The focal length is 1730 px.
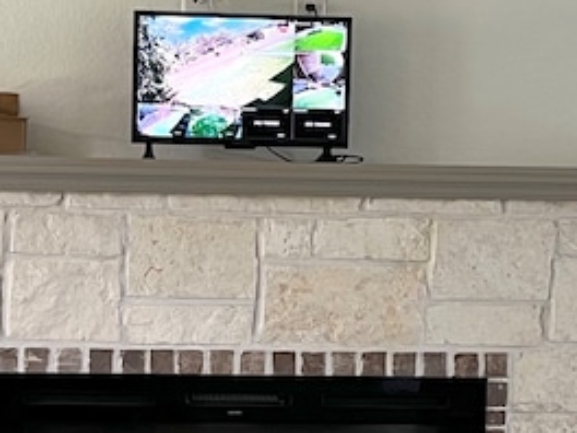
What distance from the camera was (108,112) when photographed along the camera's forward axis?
4.23 m

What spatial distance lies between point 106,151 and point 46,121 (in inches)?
6.3

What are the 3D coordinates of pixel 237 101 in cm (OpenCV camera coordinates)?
(-12, -27, 411)

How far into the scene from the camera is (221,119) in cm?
410

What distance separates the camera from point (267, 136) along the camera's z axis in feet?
13.5

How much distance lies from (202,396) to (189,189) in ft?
1.62

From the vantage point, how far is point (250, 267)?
4.04 meters

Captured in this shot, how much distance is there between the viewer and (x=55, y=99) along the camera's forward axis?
4.21m

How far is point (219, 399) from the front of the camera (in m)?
4.07

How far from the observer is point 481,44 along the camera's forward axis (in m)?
4.37

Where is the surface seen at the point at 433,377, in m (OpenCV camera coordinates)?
(0.35, 0.38, 4.12)

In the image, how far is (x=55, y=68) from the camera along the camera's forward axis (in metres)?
4.21

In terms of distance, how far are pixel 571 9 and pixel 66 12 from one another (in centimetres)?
126

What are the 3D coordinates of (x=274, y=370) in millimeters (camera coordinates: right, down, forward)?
(-33, 363, 4051)

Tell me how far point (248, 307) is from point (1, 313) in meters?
0.57

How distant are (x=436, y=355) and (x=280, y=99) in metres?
0.71

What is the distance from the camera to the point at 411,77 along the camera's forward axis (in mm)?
4338

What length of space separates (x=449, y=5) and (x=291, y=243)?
0.76 meters
